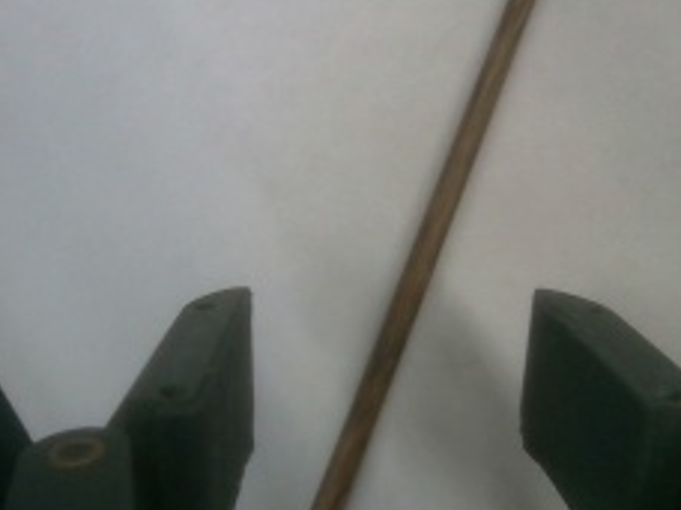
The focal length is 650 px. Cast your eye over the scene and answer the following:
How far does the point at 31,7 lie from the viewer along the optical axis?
0.148 m

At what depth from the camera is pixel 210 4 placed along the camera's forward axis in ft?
0.474

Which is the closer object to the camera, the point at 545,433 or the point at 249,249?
the point at 545,433

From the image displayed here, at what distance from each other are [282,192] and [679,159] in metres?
0.081

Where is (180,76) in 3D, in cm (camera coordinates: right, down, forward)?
(-3.5, -3.9, 14.4)

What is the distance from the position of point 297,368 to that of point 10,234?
7.1 cm

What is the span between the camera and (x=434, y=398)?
13.2 centimetres

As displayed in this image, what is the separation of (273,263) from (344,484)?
4.8 cm

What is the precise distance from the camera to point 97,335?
0.460 ft

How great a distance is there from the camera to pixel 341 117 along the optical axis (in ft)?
0.457

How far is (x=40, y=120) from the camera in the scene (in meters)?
0.146

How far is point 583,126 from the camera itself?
135mm

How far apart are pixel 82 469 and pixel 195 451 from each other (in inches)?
0.47

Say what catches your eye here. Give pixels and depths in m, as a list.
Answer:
- brown chopstick [413, 293]: 0.134 m

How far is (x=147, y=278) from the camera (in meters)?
0.140

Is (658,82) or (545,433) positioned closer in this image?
(545,433)

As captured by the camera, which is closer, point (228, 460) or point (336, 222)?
point (228, 460)

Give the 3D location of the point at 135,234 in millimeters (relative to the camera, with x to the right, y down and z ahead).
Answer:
(-45, -4, 141)
